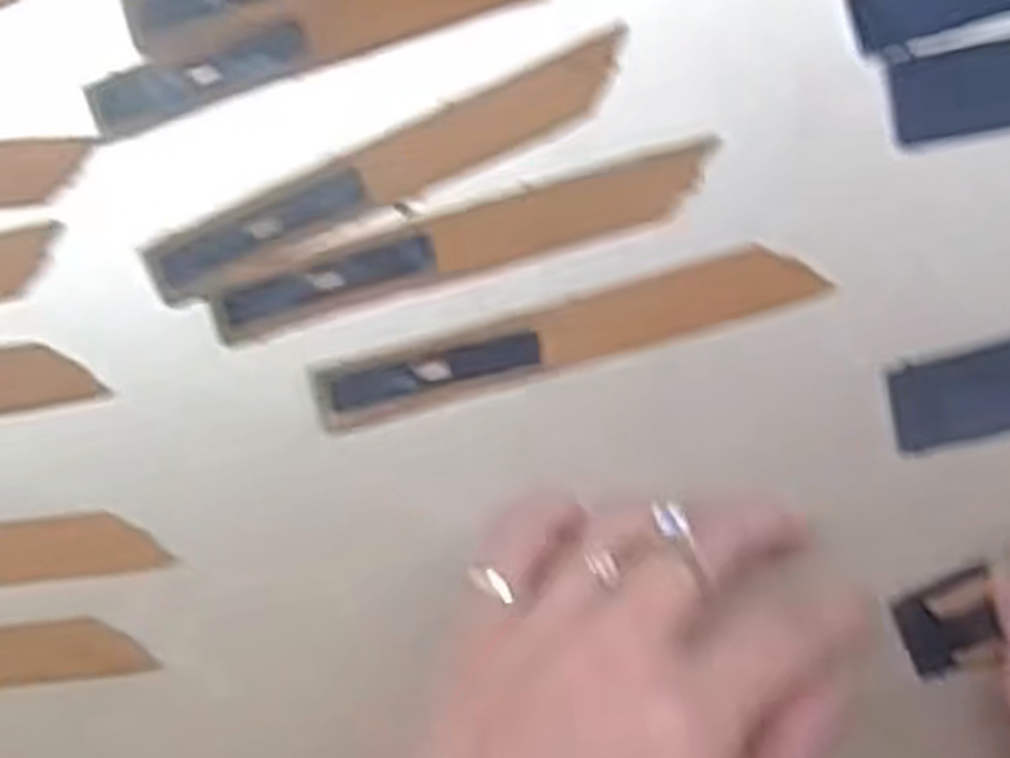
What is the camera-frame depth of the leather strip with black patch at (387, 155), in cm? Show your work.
Edge pixels: (151, 279), (615, 64)
Physical size across the view: about 12.5 cm
Apparent size = sqrt((615 - 151)^2 + (279 - 64)^2) = 511 px
Focal length: about 1370 px
Distance from the camera = focal length * physical size / apparent size = 1370 * 12.5 / 511 = 33.5 cm
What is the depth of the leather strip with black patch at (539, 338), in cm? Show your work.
Edge pixels: (316, 407), (814, 269)
Physical size across the view: about 12.7 cm
Apparent size = sqrt((814 - 316)^2 + (407 - 269)^2) = 517 px
Distance from the camera = focal length * physical size / apparent size = 1370 * 12.7 / 517 = 33.7 cm
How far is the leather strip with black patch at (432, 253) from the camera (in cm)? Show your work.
Edge pixels: (210, 314), (701, 170)
Physical size across the view: about 12.5 cm
Apparent size = sqrt((701 - 210)^2 + (314 - 170)^2) = 512 px
Distance from the camera = focal length * physical size / apparent size = 1370 * 12.5 / 512 = 33.4 cm
